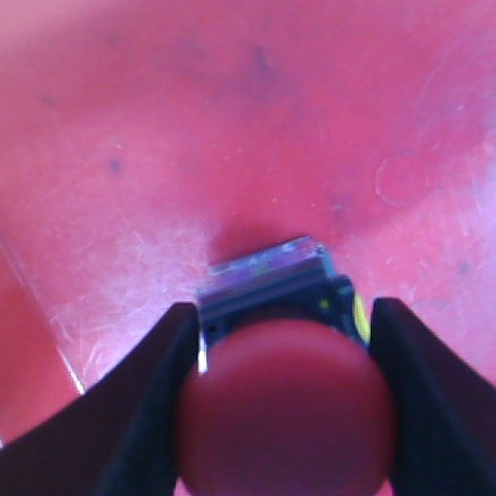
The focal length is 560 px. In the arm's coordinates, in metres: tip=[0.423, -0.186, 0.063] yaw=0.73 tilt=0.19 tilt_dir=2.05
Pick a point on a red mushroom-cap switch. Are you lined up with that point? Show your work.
Red mushroom-cap switch: pixel (289, 415)
Where the gripper would land: (289, 337)
Error right in the image ≈ -0.002 m
Error up in the image ≈ 0.001 m
Image right, in the arm's axes = (cos(yaw), sin(yaw)) = (cos(0.73), sin(0.73)) = (0.745, 0.667)
Image up, in the arm's axes = (-sin(yaw), cos(yaw)) = (-0.667, 0.745)
Move = error right × image right + error up × image up = -0.002 × (0.745, 0.667) + 0.001 × (-0.667, 0.745) = (-0.002, -0.001) m
Goal = tip + move = (0.423, -0.186) + (-0.002, -0.001) = (0.421, -0.187) m
Distance to move = √((-0.002)² + (-0.001)²) = 0.002 m
Lined up (within 0.02 m)? 0.002 < 0.02, so yes
